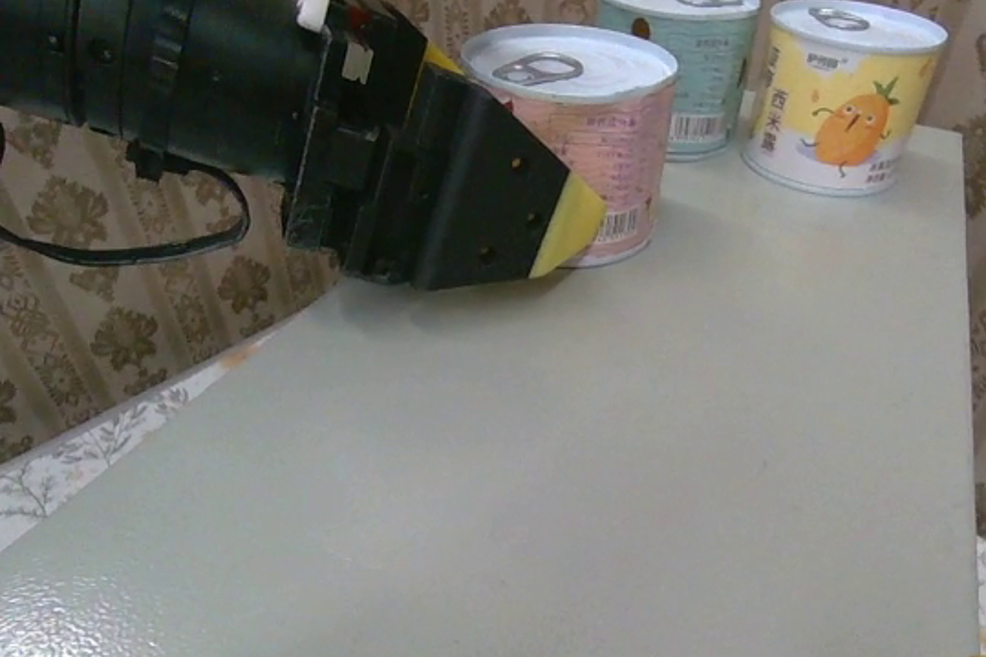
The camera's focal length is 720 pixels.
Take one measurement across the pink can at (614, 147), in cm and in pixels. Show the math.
Real size ≈ 8.4 cm
Edge pixels: (550, 24), (654, 224)
Apparent size = √((654 − 550)² + (224 − 24)²) = 225 px
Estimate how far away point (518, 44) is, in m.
0.255
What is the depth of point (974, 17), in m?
0.462
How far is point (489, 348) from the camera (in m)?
0.223
